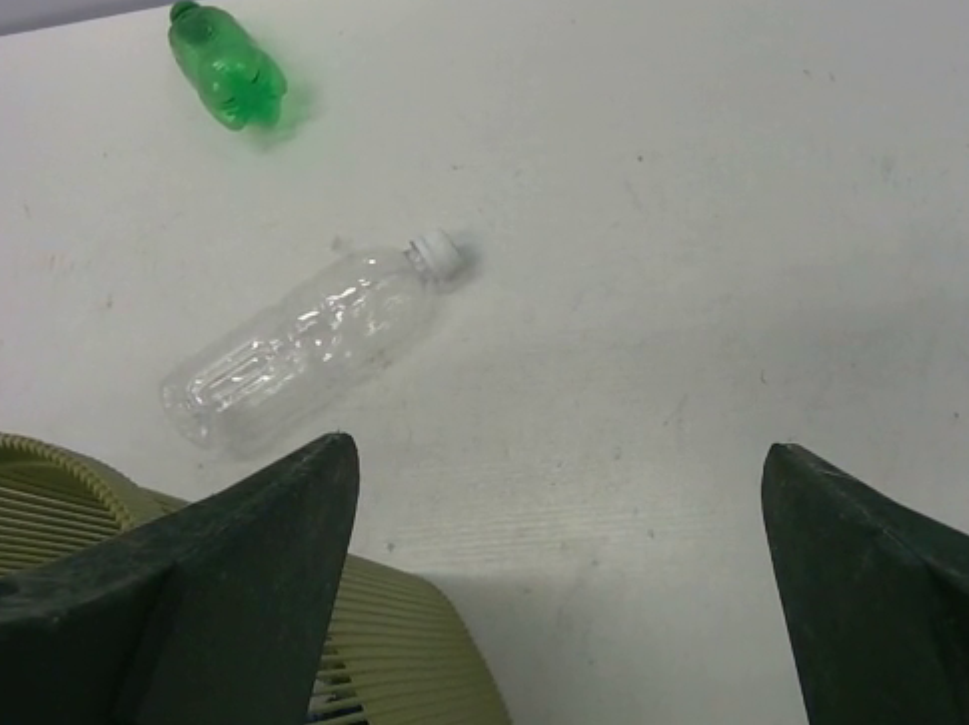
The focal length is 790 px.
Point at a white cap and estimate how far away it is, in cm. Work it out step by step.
Pixel: (444, 260)
Endpoints: (424, 234), (455, 275)
Apparent size = sqrt((455 - 424)^2 + (275 - 234)^2) = 51 px
Physical size: about 3.4 cm
Depth = focal length * physical size / apparent size = 790 * 3.4 / 51 = 52.7 cm
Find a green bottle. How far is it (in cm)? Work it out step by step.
Pixel: (240, 82)
Endpoints: (196, 90), (250, 41)
Apparent size = sqrt((250 - 196)^2 + (90 - 41)^2) = 73 px
Physical size: about 5.4 cm
Depth = focal length * physical size / apparent size = 790 * 5.4 / 73 = 58.4 cm
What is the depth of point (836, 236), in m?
0.50
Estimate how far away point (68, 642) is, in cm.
6.2
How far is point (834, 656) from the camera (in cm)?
10.9
